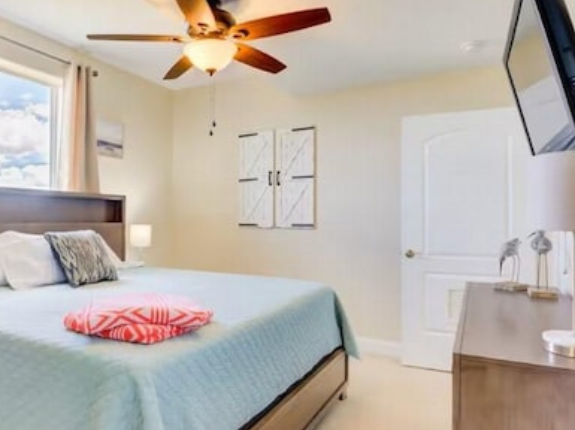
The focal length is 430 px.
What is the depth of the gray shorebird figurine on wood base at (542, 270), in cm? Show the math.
Opposite edges: (542, 230), (542, 298)
Actual span ≈ 34.1 cm
Apparent span = 298 − 230 = 68 px
Distance = focal length × actual span / apparent span = 430 × 34.1 / 68 = 215.6 cm
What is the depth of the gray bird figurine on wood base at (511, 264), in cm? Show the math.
Opposite edges: (513, 237), (512, 291)
Actual span ≈ 31.3 cm
Apparent span = √((513 − 512)² + (291 − 237)²) = 54 px
Distance = focal length × actual span / apparent span = 430 × 31.3 / 54 = 249.2 cm
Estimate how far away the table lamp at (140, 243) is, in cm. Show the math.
Opposite edges: (140, 223), (140, 262)
Actual span ≈ 37.7 cm
Apparent span = 262 − 223 = 39 px
Distance = focal length × actual span / apparent span = 430 × 37.7 / 39 = 415.7 cm
